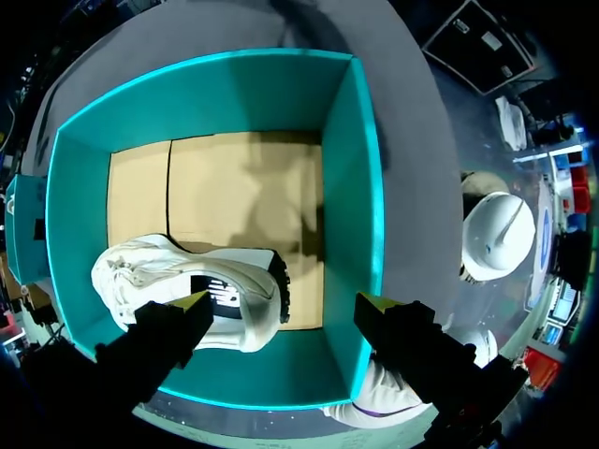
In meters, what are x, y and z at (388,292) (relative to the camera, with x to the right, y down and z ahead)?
(0.146, 0.104, 0.265)

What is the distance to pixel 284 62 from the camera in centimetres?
12.0

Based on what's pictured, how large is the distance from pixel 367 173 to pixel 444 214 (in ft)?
0.855

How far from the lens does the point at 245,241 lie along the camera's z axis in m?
0.247

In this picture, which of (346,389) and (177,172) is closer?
(346,389)

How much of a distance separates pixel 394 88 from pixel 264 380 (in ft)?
1.523

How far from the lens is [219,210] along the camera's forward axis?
9.60 inches

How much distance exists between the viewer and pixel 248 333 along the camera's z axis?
134 mm

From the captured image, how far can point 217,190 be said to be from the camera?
0.243 meters

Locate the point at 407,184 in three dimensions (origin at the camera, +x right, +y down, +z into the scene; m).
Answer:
(0.176, -0.060, 0.264)

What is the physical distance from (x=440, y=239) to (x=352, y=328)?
9.78 inches

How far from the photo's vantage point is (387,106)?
0.259m

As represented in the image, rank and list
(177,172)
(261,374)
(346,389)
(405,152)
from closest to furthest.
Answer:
1. (346,389)
2. (261,374)
3. (177,172)
4. (405,152)

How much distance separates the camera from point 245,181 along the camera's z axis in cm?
24.5

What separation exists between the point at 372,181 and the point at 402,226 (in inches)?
7.46

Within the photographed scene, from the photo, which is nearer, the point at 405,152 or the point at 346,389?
the point at 346,389

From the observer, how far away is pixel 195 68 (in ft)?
0.365

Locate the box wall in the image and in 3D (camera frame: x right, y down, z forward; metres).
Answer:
(360, 187), at (0.048, -0.026, 0.134)
